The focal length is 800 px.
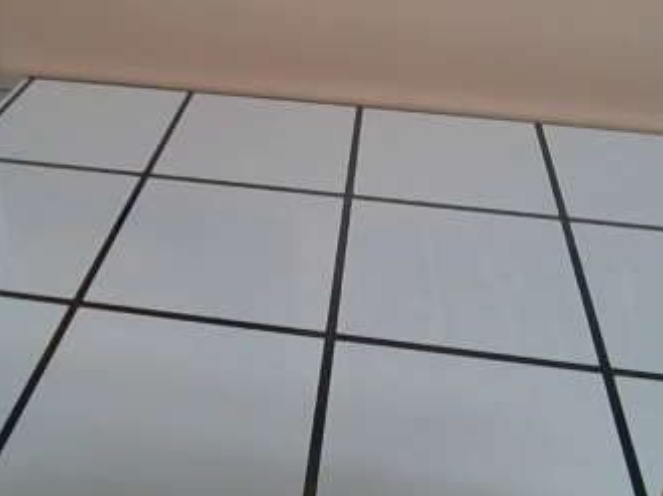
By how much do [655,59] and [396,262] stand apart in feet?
0.772

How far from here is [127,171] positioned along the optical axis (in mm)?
386

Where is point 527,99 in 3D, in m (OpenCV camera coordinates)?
(0.117, -0.090, 0.492)

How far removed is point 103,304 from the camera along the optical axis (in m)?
0.303

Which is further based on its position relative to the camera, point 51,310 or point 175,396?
point 51,310

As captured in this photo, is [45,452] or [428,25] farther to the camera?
[428,25]

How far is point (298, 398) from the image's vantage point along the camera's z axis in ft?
0.895

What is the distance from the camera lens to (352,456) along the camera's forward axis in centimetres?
25.5

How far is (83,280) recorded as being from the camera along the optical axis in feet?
1.034

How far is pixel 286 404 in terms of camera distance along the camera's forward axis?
27.0cm

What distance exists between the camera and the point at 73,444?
0.248 metres

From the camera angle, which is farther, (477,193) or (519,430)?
(477,193)

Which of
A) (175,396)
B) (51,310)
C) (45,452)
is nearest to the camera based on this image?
(45,452)

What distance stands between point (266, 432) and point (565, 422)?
10.0cm

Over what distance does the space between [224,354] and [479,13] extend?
0.279 metres

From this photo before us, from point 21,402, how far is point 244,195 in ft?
0.502

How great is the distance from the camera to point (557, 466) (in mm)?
259

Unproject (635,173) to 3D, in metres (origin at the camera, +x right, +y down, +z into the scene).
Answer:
(0.154, -0.038, 0.420)

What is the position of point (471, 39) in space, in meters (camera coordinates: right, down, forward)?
(0.081, -0.123, 0.476)

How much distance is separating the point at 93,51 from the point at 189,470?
0.340m

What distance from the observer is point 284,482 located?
0.244m

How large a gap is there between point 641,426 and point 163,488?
159mm

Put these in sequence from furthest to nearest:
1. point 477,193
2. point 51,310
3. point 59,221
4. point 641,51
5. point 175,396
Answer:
point 641,51 > point 477,193 > point 59,221 > point 51,310 > point 175,396
